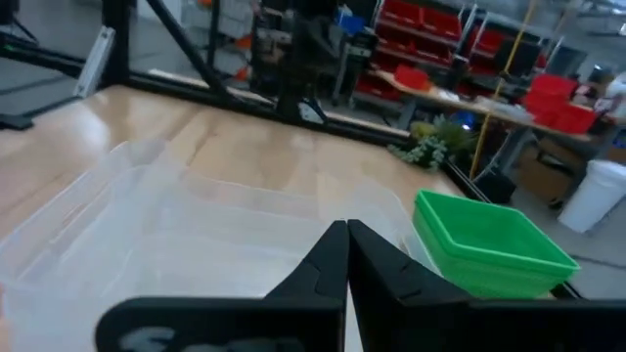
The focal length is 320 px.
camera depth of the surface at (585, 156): 2910 mm
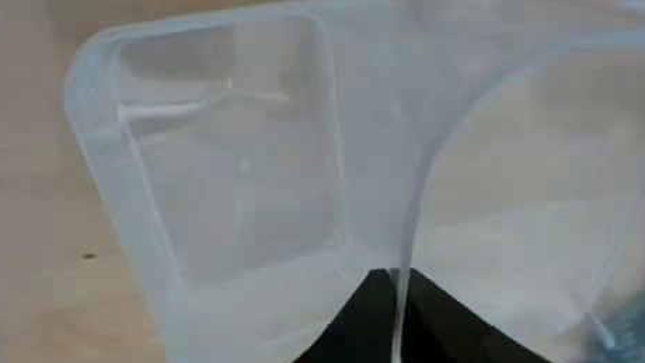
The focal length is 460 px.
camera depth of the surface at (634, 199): 492 mm
